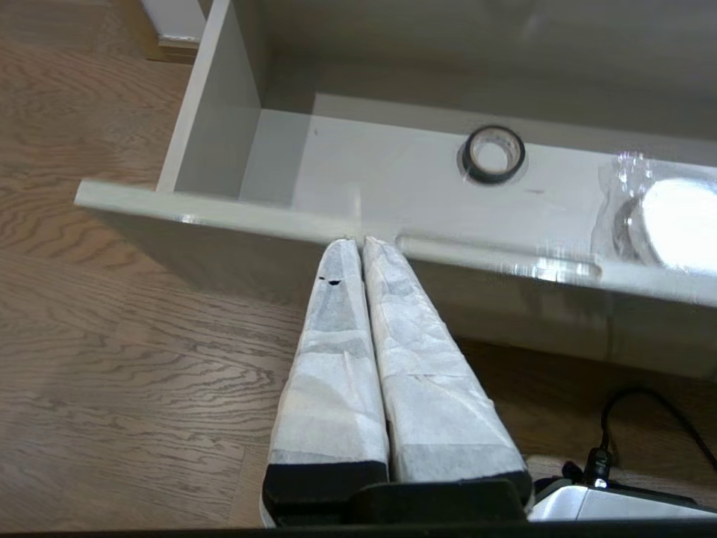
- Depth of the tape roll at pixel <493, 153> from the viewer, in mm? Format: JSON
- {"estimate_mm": 554}
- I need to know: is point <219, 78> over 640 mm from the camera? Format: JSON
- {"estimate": false}
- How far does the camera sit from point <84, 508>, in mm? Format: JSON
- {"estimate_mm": 803}
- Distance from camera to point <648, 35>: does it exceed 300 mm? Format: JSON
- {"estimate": true}
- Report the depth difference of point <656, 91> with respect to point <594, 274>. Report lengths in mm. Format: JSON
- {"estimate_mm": 267}
